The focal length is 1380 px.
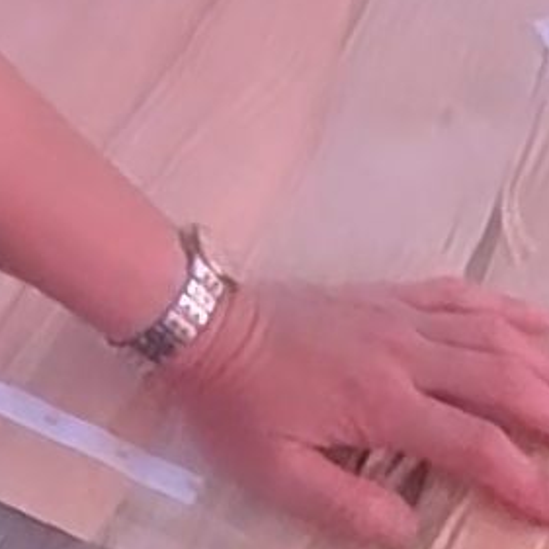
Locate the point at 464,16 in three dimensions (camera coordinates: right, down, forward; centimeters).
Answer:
(9.0, -12.2, 66.5)

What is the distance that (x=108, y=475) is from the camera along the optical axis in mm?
534

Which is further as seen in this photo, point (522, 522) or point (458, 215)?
point (458, 215)

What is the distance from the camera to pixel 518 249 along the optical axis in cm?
58.0

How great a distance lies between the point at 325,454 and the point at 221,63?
0.233m

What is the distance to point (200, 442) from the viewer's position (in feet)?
1.756

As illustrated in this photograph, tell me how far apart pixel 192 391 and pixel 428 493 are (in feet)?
0.322

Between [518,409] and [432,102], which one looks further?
[432,102]

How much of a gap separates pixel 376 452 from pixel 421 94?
0.633 feet

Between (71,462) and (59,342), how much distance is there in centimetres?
5.7

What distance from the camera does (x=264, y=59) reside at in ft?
2.190

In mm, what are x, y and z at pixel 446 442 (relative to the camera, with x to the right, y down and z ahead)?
(63, 61, 501)

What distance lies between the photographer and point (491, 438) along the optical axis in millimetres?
498

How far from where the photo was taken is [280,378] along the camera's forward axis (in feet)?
1.677

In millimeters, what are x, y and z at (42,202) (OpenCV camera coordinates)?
(-78, -24, 461)

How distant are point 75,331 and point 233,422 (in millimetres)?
92

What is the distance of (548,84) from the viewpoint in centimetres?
63.4

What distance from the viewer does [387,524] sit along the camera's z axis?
49.8 cm

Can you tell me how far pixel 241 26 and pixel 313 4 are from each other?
0.120 ft

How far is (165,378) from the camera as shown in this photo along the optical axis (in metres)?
0.533
